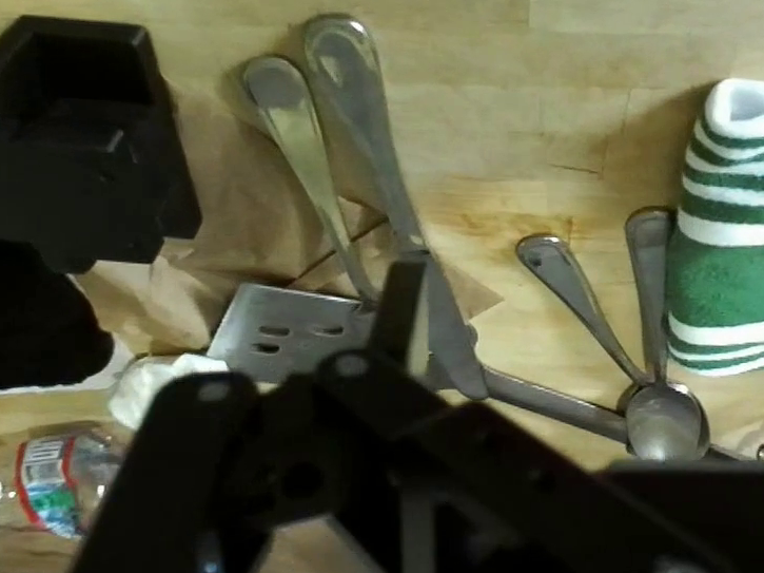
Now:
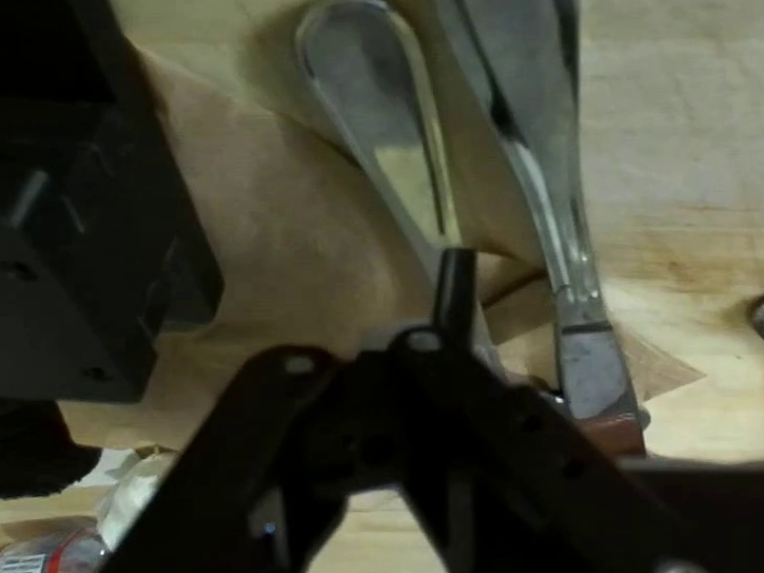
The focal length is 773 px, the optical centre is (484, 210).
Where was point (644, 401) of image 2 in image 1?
[469, 319]
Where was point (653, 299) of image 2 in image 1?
[457, 239]
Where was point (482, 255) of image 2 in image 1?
[350, 204]
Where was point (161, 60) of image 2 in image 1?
[176, 86]
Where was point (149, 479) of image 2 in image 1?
[144, 368]
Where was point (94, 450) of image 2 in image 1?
[112, 339]
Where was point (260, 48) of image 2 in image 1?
[227, 81]
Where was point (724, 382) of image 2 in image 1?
[517, 304]
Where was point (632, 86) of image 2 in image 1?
[416, 107]
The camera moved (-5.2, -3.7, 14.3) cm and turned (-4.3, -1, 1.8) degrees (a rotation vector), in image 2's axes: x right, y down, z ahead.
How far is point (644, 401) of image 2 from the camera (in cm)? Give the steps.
Same point in image 1: (469, 319)
Lens distortion: small
Corrected for the turn = (469, 319) rotated by (4.3, 1, -1.8) degrees = (485, 261)
Parallax in x = 485 − 644 = -159 px
Pixels from centre = 485 − 484 = 1 px
Depth = (focal length × move right − pixels from centre × move ahead) ÷ parallax = (773 × (-5.2) − 1 × 14.3) ÷ (-159) = (-4019.6 − 14.3) ÷ (-159) = -4033.9 ÷ (-159) = 25.4 cm
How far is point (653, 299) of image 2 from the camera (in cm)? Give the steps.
Same point in image 1: (457, 239)
Lens distortion: small
Corrected for the turn = (457, 239) rotated by (4.3, 1, -1.8) degrees = (471, 182)
Parallax in x = 471 − 653 = -182 px
Pixels from centre = 471 − 484 = -13 px
Depth = (focal length × move right − pixels from centre × move ahead) ÷ parallax = (773 × (-5.2) − (-13) × 14.3) ÷ (-182) = (-4019.6 − (-185.9)) ÷ (-182) = -3833.7 ÷ (-182) = 21.1 cm
